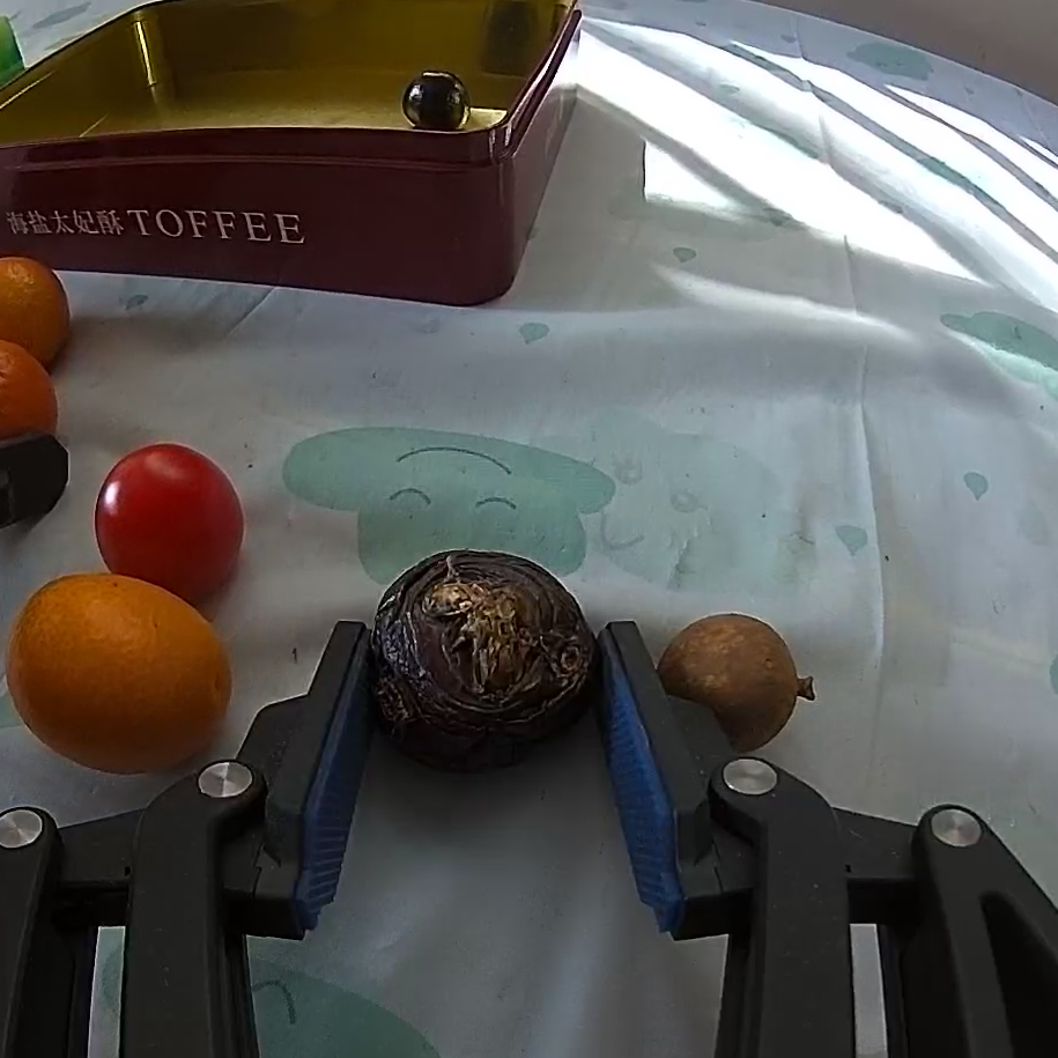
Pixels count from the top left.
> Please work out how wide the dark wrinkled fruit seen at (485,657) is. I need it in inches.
I'd say 1.4 in.
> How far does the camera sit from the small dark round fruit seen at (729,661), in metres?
Close to 0.105 m.
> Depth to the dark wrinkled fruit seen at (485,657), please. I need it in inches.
Approximately 4.1 in.
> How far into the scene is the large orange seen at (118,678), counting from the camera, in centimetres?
Roughly 9.7 cm.
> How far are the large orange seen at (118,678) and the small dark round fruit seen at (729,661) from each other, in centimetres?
I'd say 9.6 cm.
